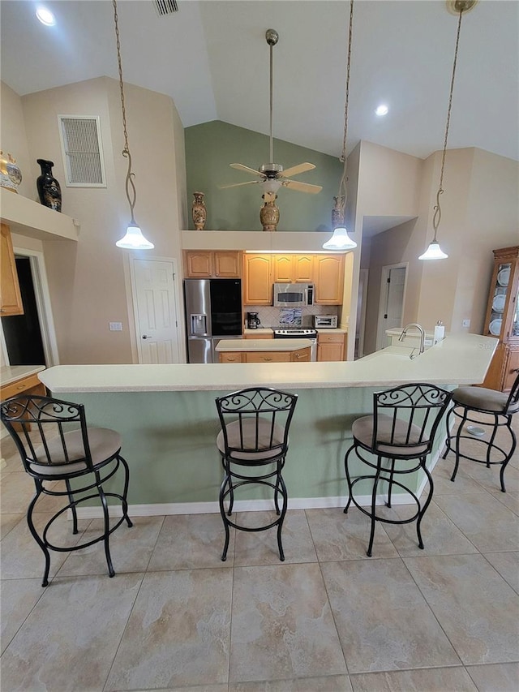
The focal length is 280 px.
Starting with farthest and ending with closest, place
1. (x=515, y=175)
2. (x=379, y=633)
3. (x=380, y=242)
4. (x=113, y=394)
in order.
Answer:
(x=380, y=242)
(x=515, y=175)
(x=113, y=394)
(x=379, y=633)

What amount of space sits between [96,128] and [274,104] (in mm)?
2340

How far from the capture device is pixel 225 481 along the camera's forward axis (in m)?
1.55

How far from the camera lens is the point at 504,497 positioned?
6.94 feet

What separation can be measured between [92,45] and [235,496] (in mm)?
4689

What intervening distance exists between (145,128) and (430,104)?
11.5 feet

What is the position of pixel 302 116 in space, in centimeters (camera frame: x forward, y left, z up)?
(398, -60, 323)

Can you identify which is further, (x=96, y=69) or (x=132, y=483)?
(x=96, y=69)

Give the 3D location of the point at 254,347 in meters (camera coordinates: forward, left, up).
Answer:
(3.68, 0.07, -0.02)

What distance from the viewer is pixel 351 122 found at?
3814 millimetres

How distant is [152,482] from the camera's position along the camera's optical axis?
190cm

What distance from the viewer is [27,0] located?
8.27ft

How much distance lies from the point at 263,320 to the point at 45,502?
400 cm

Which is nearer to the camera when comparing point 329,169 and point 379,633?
point 379,633

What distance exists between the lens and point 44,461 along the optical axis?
1.43 m

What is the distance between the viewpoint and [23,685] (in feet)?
3.67

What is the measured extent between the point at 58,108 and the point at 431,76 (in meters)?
4.26

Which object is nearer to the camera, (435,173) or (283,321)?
(435,173)

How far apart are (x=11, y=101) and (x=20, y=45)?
2.15ft

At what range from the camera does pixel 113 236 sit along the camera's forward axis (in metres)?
3.74

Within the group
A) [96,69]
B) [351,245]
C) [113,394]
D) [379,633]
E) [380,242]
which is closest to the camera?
[379,633]

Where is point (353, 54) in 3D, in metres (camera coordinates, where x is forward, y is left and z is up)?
(2.84, -0.95, 2.93)

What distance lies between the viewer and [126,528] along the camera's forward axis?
184 cm
